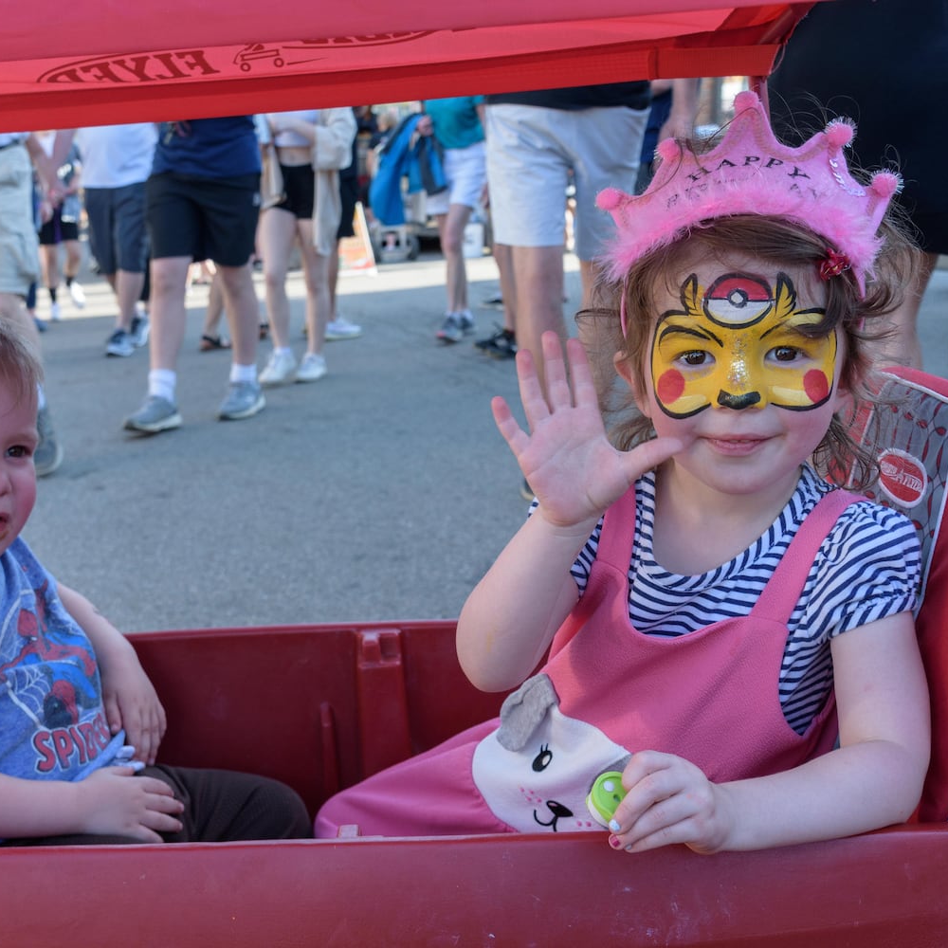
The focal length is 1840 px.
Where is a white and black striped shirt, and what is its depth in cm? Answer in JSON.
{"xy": [736, 585], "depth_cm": 115.0}
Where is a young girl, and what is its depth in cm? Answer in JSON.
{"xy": [698, 541], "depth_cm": 117.7}
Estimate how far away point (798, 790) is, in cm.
103.1
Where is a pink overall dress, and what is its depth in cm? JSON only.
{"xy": [610, 711], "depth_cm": 117.8}
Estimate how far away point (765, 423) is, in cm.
109.8
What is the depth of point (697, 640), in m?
1.137
